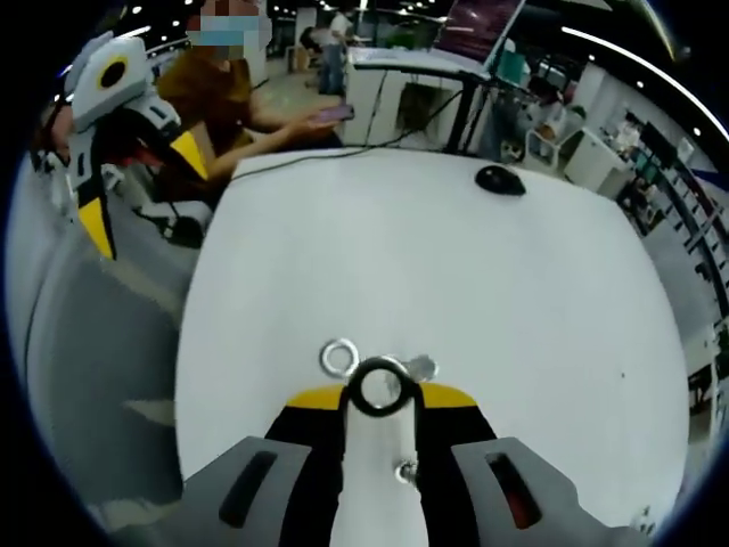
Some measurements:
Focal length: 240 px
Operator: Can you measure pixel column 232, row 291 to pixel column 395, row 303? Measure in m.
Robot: 0.175 m.
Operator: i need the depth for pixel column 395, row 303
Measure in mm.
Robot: 241 mm.
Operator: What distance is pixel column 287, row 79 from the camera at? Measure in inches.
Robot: 132.0 in.
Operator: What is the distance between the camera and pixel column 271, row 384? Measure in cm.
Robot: 18.7 cm.
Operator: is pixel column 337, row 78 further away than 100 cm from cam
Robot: Yep.
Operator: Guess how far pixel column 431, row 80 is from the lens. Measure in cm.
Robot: 131.3 cm.
